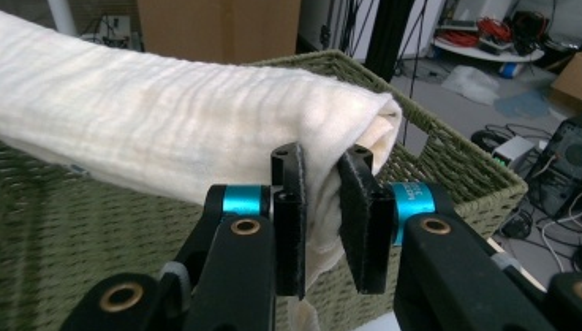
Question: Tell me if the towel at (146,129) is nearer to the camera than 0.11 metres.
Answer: no

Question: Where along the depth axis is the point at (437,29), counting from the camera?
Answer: 2.34 metres

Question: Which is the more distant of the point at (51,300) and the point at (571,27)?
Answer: the point at (571,27)

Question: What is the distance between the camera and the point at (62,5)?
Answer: 1.66 metres

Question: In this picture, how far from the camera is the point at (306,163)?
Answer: 0.11 metres

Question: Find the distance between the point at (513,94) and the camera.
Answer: 2.17 metres

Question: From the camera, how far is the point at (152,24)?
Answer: 1.31 metres

